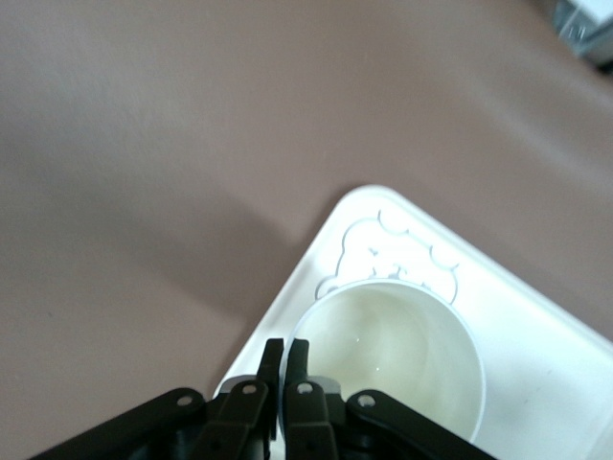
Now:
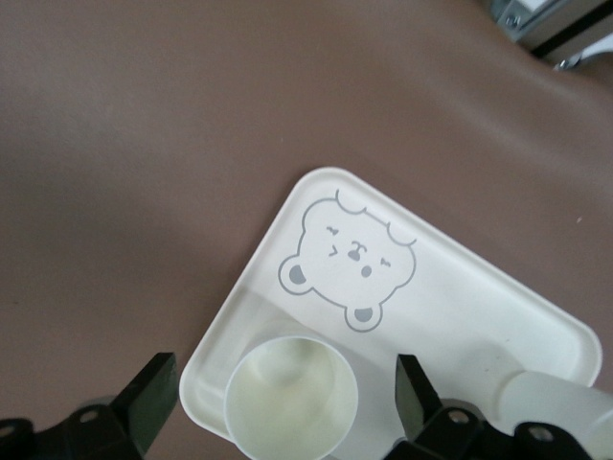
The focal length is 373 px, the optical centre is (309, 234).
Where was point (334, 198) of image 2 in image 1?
[376, 218]
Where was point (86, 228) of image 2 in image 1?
[121, 240]
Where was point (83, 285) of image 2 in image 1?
[117, 297]
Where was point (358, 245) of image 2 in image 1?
[399, 268]
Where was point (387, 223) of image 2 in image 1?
[430, 246]
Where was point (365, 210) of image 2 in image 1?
[408, 231]
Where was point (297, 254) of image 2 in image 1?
[335, 275]
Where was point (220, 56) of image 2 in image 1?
[264, 64]
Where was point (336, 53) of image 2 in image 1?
[385, 63]
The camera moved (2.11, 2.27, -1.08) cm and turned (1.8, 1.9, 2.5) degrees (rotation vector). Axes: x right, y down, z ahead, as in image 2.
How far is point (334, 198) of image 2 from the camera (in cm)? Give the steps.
Match in image 1: (376, 218)
Lens distortion: small
Corrected for the turn = (376, 218) rotated by (-1.8, -1.9, -2.5) degrees = (363, 227)
Disparity in x = 363 − 334 = 29 px
Pixels from centre = 363 − 309 = 54 px
Depth = (focal length × move right − pixels from centre × move ahead) ÷ disparity = (373 × 2.11 − 54 × (-1.08)) ÷ 29 = (787.03 − (-58.32)) ÷ 29 = 845.35 ÷ 29 = 29.2 cm
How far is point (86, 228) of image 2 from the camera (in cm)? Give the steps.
Match in image 1: (121, 240)
Lens distortion: small
Corrected for the turn = (121, 240) rotated by (-1.8, -1.9, -2.5) degrees = (106, 261)
Disparity in y = 261 − 228 = 33 px
Pixels from centre = 261 − 234 = 27 px
Depth = (focal length × move down − pixels from centre × move ahead) ÷ disparity = (373 × 2.27 − 27 × (-1.08)) ÷ 33 = (846.71 − (-29.16)) ÷ 33 = 875.87 ÷ 33 = 26.5 cm
